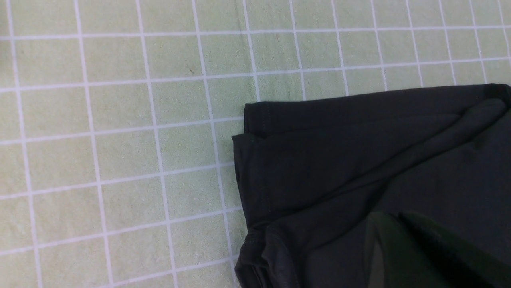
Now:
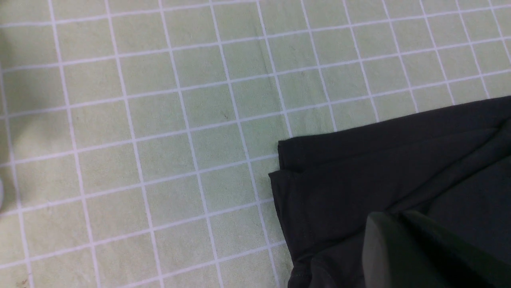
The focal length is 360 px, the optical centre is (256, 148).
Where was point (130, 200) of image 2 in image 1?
[77, 149]
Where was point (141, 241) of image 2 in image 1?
[87, 194]
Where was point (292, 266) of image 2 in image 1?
[246, 232]
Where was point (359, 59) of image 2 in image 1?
[336, 28]
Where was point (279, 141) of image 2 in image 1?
[246, 104]
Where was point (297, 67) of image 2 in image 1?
[272, 27]
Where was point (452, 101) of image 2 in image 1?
[421, 84]
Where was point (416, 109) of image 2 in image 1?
[385, 87]
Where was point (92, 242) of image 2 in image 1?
[30, 191]
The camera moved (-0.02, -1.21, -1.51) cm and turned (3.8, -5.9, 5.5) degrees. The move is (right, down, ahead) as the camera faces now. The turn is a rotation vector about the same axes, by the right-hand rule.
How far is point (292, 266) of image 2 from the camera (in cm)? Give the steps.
In image 1: (246, 232)
Lens distortion: small
With the camera's turn undone = (246, 232) rotated by (-3.8, 5.9, -5.5) degrees = (293, 257)
Disparity in y = 257 - 266 = -9 px, too small to triangulate
Estimated depth ~ 32.4 cm
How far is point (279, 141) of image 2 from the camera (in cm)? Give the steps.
In image 1: (246, 104)
Lens distortion: small
With the camera's turn undone = (246, 104) rotated by (-3.8, 5.9, -5.5) degrees = (280, 127)
Disparity in y = 127 - 141 = -14 px
Pixels from centre = 127 - 148 = -21 px
Depth = (focal length * move down - pixels from centre * move ahead) / disparity = (360 * (-1.21) - (-21) * (-1.51)) / (-14) = (-435.6 - 31.71) / (-14) = -467.31 / (-14) = 33.4 cm
